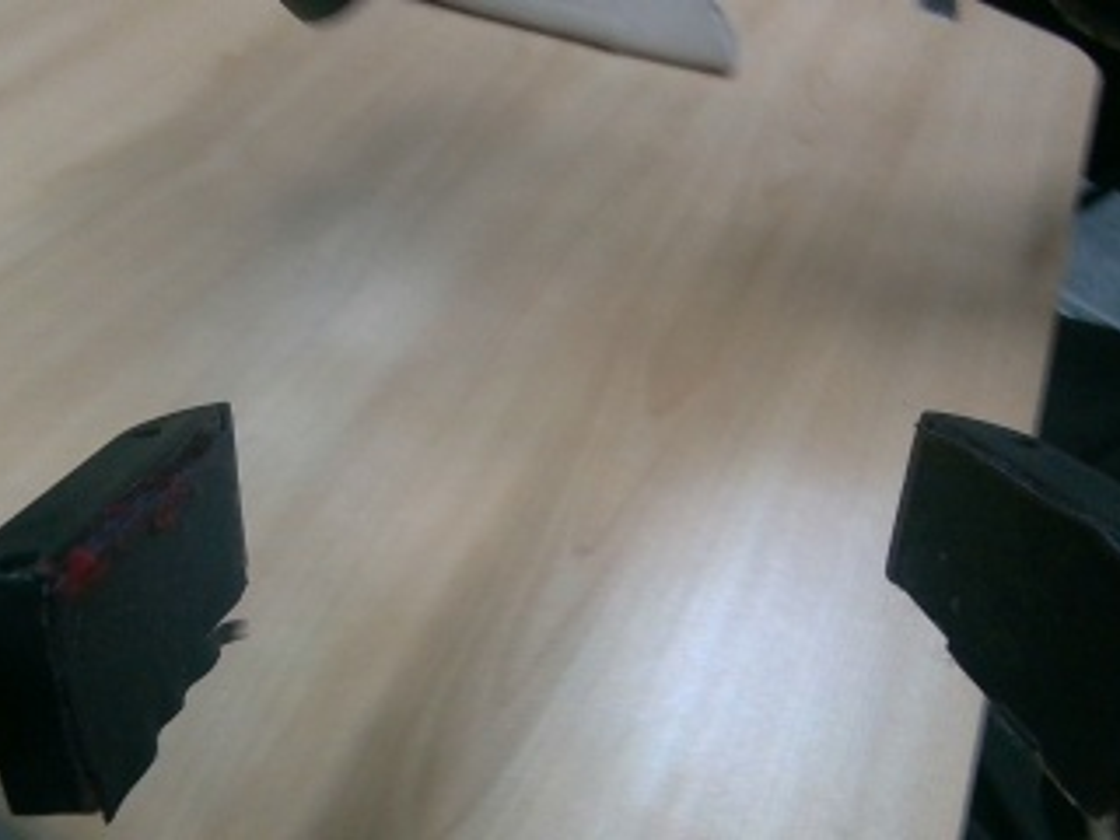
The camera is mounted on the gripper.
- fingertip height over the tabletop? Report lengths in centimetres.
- The drop is 11.0 cm.
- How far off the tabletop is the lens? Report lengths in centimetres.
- It's 21.0 cm up.
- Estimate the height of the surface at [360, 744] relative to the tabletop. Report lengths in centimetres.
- It's 0.0 cm up.
